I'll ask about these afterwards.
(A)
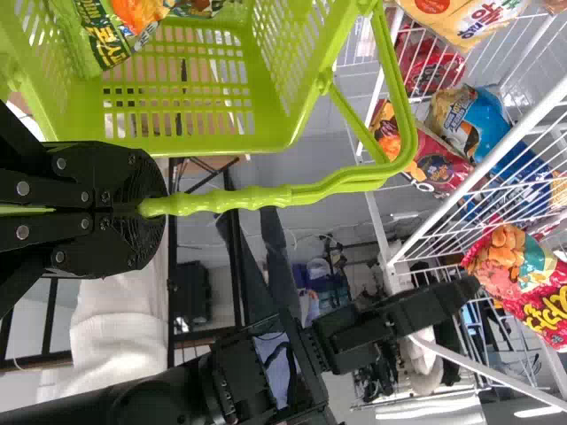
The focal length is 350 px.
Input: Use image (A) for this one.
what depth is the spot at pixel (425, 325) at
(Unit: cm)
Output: 28.3
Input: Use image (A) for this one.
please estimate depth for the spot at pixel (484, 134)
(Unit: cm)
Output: 58.8
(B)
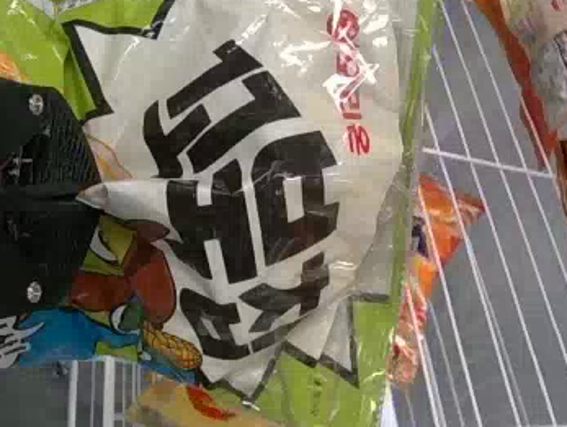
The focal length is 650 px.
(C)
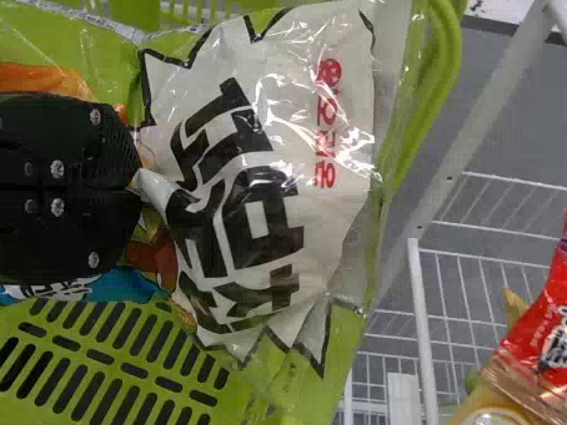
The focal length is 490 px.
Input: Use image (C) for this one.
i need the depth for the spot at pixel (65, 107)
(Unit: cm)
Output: 13.7
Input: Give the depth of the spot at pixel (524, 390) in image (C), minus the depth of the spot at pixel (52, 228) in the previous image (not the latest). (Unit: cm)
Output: 18.6
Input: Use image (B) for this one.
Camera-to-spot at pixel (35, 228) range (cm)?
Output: 15.1
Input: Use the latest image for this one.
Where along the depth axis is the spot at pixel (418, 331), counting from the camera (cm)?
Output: 43.4
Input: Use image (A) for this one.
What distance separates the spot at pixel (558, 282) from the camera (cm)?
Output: 54.9
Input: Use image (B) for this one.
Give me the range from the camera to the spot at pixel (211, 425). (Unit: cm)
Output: 46.9
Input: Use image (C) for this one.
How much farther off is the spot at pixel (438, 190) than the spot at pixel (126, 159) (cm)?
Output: 28.7
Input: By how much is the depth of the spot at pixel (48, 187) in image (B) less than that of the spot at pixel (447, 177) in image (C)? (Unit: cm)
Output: 27.5
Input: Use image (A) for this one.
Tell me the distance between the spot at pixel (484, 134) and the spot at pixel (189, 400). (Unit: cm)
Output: 59.2
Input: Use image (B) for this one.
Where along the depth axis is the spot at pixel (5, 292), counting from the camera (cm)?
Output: 14.0
